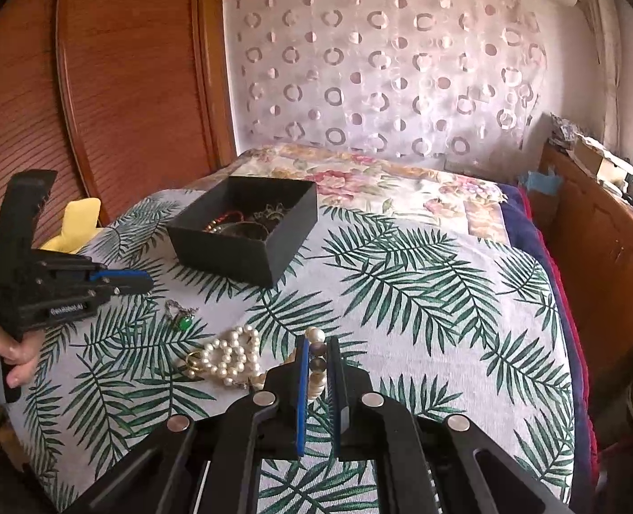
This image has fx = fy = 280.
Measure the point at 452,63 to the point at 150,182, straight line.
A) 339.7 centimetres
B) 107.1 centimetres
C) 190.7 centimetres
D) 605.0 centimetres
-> C
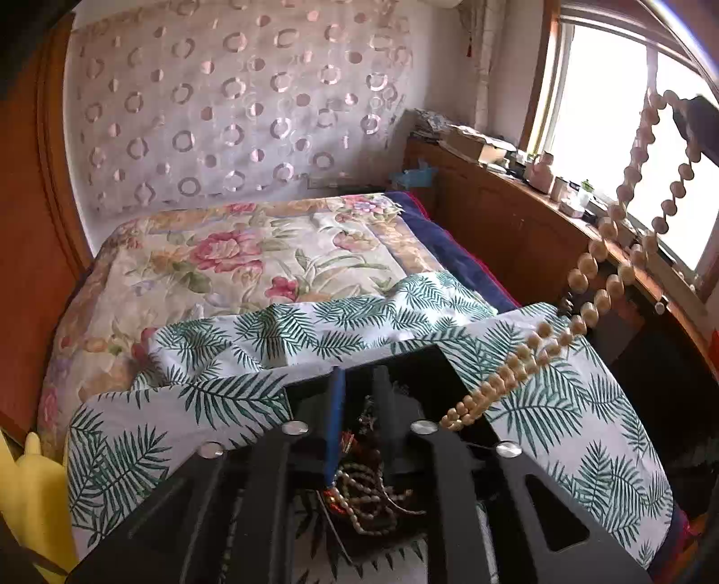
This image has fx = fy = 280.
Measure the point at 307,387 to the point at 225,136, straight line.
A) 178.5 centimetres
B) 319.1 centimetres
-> A
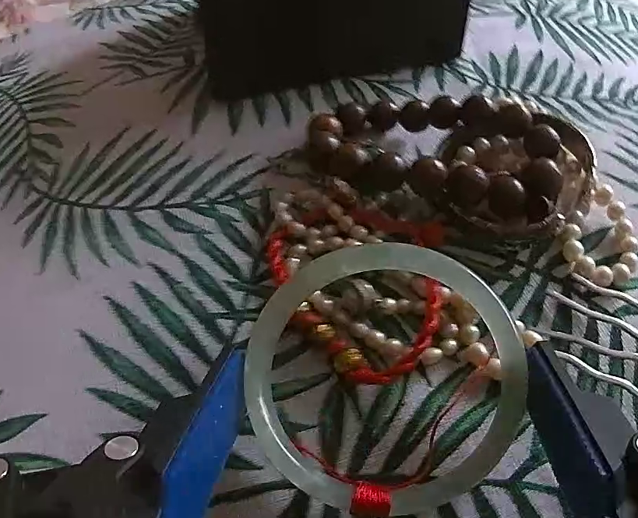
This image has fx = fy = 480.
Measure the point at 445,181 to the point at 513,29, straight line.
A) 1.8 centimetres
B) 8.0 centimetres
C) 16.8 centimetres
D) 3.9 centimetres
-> C
